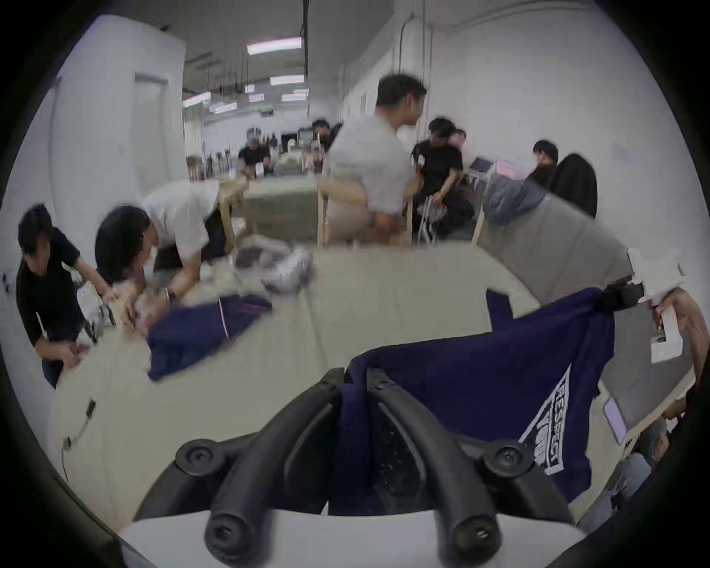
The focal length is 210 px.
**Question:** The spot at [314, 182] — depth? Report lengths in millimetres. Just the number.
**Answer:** 1891

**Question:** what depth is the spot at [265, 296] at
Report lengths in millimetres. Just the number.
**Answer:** 585

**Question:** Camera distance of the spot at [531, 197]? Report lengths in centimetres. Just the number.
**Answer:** 56.8

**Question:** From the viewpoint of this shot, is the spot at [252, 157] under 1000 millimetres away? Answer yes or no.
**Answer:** No

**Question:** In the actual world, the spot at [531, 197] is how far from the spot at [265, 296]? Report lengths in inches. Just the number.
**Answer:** 39.5

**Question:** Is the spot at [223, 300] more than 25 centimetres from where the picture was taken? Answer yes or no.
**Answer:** Yes

